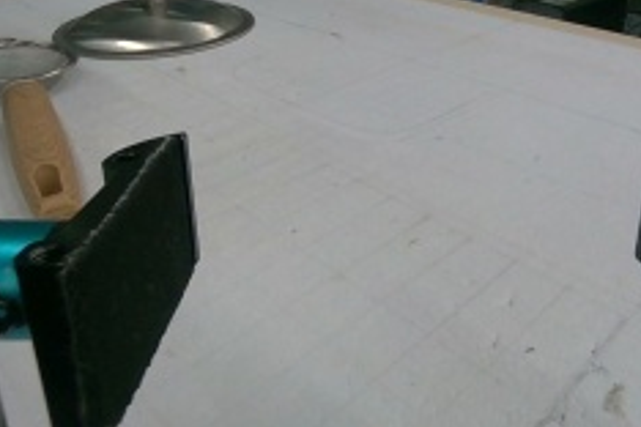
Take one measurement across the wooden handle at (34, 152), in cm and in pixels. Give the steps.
Real size ~ 2.3 cm
Opposite edges: (11, 159), (66, 143)
Size in pixels = sqrt((66 - 11)**2 + (159 - 143)**2) = 57 px
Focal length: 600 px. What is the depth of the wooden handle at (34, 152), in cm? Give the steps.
Depth = focal length * real size / size in pixels = 600 * 2.3 / 57 = 24.2 cm
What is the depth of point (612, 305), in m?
0.18
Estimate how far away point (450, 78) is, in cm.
36.0
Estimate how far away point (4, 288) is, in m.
0.07
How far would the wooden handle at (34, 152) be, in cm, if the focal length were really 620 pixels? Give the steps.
Depth = focal length * real size / size in pixels = 620 * 2.3 / 57 = 25.0 cm
